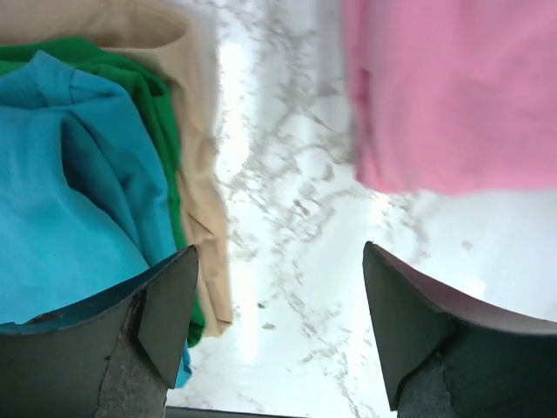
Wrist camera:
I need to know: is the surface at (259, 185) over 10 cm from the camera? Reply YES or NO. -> YES
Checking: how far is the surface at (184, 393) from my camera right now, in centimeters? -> 35.6
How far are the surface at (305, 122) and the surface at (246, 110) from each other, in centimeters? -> 3.6
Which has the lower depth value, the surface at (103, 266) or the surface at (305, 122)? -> surface at (103, 266)
